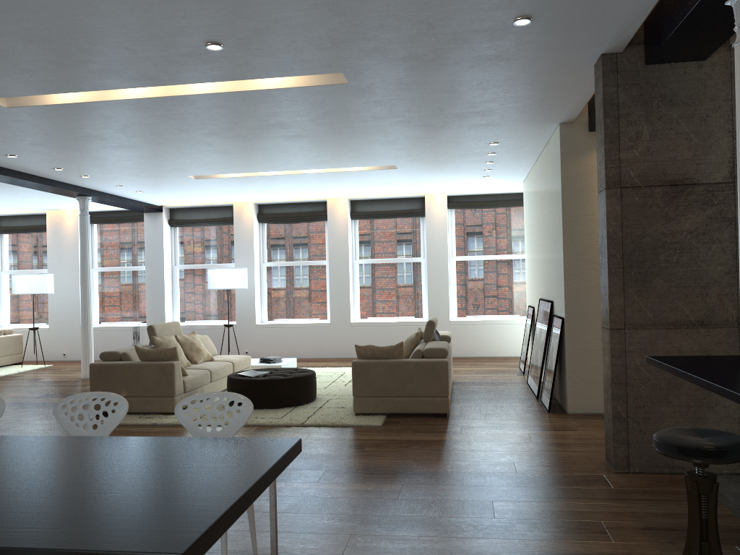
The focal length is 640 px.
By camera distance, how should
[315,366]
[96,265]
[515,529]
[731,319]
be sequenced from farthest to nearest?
1. [96,265]
2. [315,366]
3. [731,319]
4. [515,529]

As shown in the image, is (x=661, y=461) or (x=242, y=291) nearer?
(x=661, y=461)

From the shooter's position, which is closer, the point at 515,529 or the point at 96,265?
the point at 515,529

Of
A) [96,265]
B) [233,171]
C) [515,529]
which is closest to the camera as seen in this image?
[515,529]

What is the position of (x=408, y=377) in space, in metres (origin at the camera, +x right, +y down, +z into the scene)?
(0.40, 1.03, 6.60)

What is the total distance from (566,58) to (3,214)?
12.4 metres

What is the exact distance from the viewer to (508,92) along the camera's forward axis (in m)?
5.47

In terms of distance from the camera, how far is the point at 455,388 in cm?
834

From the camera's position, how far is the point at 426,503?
4039 mm

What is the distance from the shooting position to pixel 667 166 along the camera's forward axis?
14.8 feet

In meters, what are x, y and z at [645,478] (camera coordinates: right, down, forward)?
(1.91, 1.39, 4.43)

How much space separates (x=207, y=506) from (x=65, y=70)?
12.7ft

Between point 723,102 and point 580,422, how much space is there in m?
3.17

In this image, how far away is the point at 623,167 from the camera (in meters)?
4.56

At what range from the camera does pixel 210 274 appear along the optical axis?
1115cm

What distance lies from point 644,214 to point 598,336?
7.54 ft

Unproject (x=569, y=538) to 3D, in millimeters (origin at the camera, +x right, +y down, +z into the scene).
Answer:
(1073, 1399, 3442)

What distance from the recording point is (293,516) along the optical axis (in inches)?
152

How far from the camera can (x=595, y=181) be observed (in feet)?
21.5

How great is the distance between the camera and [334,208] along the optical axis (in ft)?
39.5

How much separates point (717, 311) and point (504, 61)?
2.33 meters

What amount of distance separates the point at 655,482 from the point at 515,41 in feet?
10.2

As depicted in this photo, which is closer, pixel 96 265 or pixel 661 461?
pixel 661 461
